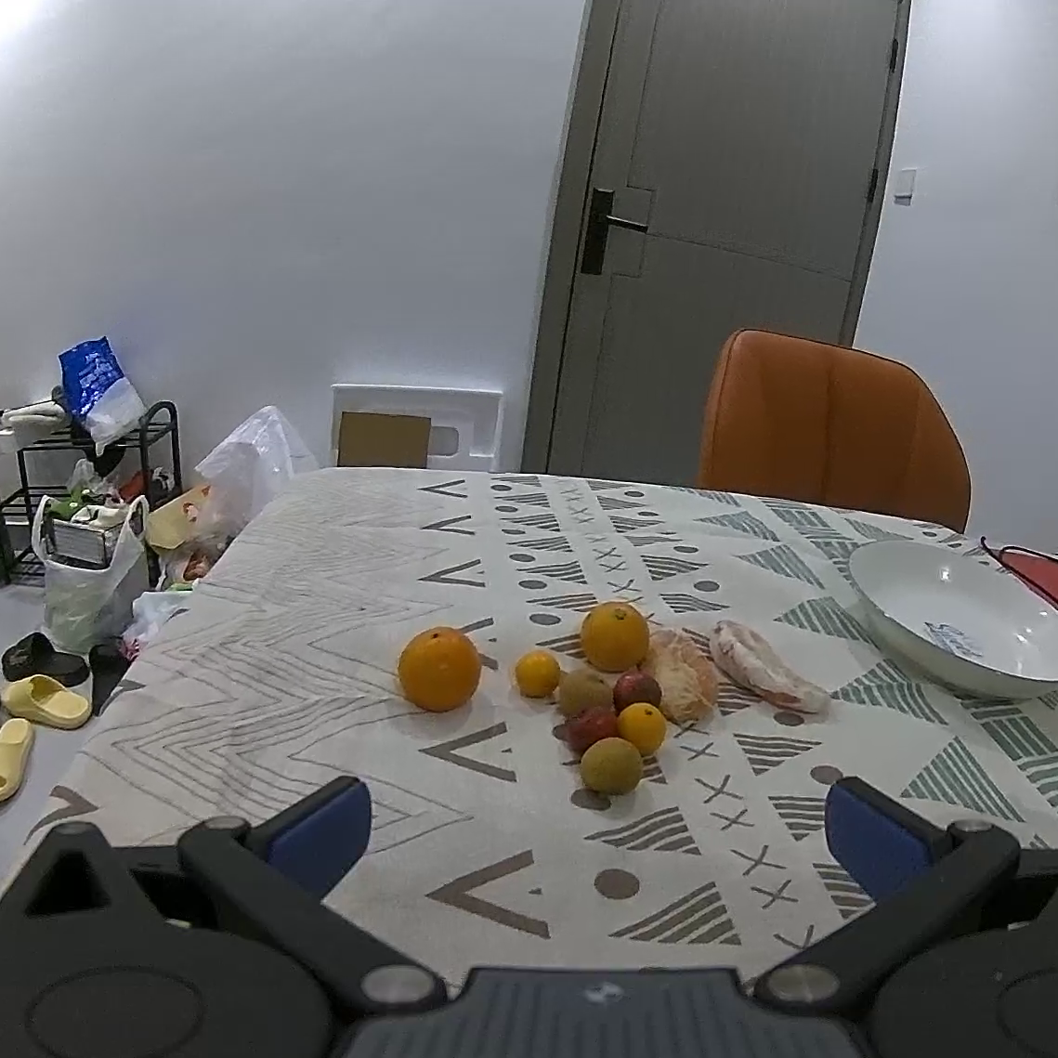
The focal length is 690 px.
Suppose the large orange at pixel (441, 662) is moved to where the small brownish-green round fruit at pixel (611, 767) now sits. Which way does it go in the image, left or right?
right
If a detector's box slid from the small brownish-green round fruit at pixel (611, 767) onto the large orange at pixel (441, 662) by mistake, did it slide right or left?
left
